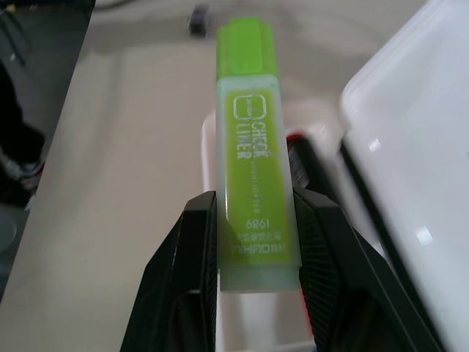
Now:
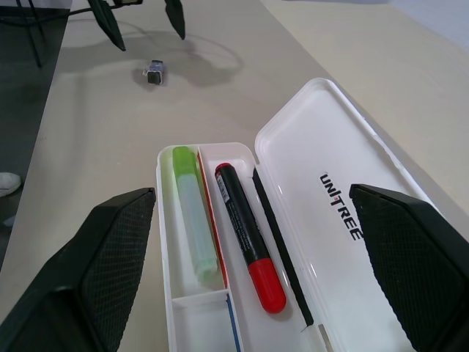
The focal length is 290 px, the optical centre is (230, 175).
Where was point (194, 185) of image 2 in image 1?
hidden
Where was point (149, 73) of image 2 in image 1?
[189, 22]
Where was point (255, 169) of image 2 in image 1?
[343, 139]
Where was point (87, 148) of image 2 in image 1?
[116, 122]
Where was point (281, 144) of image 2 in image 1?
[386, 98]
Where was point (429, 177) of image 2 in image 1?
out of view
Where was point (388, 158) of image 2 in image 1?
out of view
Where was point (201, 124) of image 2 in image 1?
hidden
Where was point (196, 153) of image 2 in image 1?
hidden
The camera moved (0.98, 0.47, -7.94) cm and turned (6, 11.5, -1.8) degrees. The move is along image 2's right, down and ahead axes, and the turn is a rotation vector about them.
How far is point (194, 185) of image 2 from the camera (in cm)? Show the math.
Match in image 1: hidden, so can't triangulate
Estimated depth ≈ 23.7 cm
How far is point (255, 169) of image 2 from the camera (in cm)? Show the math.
Match in image 1: (343, 139)
Lens distortion: small
With the camera's turn undone = (343, 139) rotated by (-6, -11.5, 1.8) degrees = (280, 173)
Parallax in x = 280 − 255 = 25 px
Pixels from centre = 280 − 230 = 50 px
Depth = (focal length × move right − pixels from centre × move ahead) / parallax = (290 × 0.98 − 50 × (-7.94)) / 25 = (284.2 − (-397)) / 25 = 681.2 / 25 = 27.2 cm
